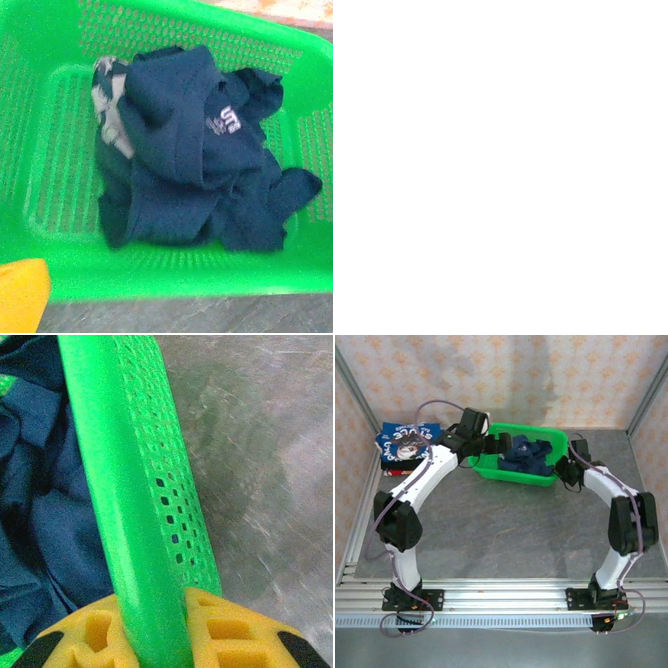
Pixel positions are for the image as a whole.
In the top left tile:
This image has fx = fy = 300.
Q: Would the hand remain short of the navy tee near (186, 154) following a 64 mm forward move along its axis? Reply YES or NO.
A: YES.
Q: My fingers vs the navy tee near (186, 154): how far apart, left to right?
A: 6 mm to the left.
